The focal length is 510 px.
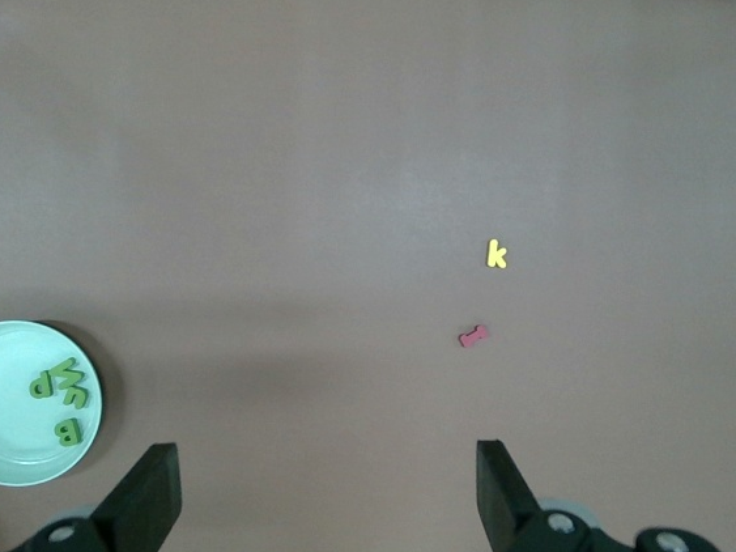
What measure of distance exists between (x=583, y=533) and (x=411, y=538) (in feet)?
2.00

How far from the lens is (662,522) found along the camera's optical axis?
65.2cm

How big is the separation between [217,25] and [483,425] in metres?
0.59

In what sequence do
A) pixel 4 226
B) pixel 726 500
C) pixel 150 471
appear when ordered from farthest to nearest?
pixel 726 500 > pixel 4 226 > pixel 150 471

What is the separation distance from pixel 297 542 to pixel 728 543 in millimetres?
551

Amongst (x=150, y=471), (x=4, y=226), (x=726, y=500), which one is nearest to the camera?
(x=150, y=471)

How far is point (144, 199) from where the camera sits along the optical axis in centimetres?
60.9

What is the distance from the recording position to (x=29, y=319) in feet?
2.01

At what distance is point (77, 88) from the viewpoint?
598 mm

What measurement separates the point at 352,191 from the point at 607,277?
33.4 cm

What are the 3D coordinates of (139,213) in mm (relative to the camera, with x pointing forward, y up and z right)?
(610, 76, -279)

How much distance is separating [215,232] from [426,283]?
0.874ft

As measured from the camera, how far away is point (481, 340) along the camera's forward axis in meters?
0.63

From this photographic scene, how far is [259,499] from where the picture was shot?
25.03 inches

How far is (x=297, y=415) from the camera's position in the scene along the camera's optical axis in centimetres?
63.1

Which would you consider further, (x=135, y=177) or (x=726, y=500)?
(x=726, y=500)

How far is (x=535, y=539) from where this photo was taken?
0.331 feet

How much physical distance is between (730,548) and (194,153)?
2.754 feet

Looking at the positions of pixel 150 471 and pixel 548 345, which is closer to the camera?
pixel 150 471

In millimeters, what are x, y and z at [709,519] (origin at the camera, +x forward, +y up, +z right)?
(653, -312, 436)

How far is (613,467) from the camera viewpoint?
64.6cm

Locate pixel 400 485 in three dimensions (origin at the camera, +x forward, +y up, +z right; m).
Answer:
(0.640, -0.264, 0.041)
